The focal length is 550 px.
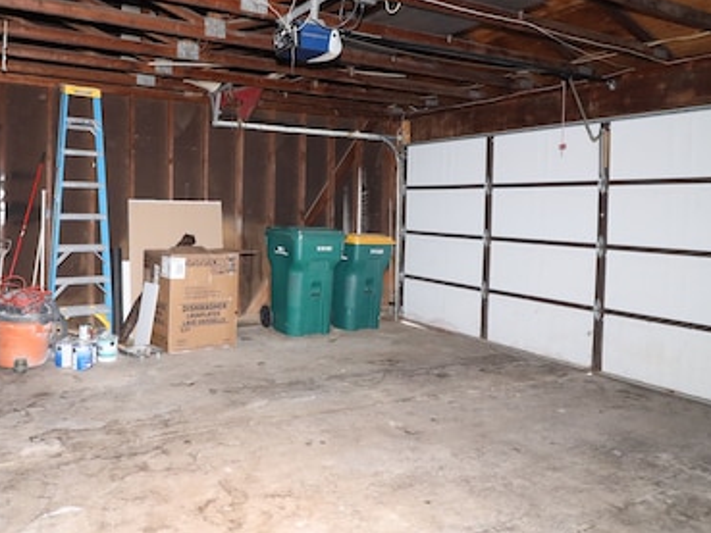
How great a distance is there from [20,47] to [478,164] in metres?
4.12

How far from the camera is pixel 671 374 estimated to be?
4.28 m

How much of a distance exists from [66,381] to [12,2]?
2.32 metres

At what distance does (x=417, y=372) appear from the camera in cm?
425

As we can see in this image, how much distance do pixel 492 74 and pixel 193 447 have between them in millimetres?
3580

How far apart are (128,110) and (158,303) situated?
6.11 ft

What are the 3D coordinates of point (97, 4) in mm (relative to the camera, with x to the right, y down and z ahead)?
(-1484, -1510, 2895)

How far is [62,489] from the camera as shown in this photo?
83.2 inches

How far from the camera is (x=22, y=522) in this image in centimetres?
187

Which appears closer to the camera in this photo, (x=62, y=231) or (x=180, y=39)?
(x=180, y=39)

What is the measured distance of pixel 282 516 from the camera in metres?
2.11

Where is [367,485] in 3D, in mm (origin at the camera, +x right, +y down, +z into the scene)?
(27, 921, 2418)

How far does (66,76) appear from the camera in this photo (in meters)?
4.11

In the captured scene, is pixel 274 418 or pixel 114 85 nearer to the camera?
pixel 274 418

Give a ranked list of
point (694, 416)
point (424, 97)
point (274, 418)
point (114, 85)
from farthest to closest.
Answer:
point (424, 97) > point (114, 85) > point (694, 416) > point (274, 418)

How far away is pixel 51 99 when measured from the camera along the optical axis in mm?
4377

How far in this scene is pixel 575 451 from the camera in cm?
303

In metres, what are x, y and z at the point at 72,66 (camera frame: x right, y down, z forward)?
(-2.17, -1.54, 3.85)

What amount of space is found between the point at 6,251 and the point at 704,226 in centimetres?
518

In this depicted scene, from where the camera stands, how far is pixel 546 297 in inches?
199

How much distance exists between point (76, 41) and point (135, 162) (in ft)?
5.81

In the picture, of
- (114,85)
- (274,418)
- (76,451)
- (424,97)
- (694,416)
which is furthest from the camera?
(424,97)
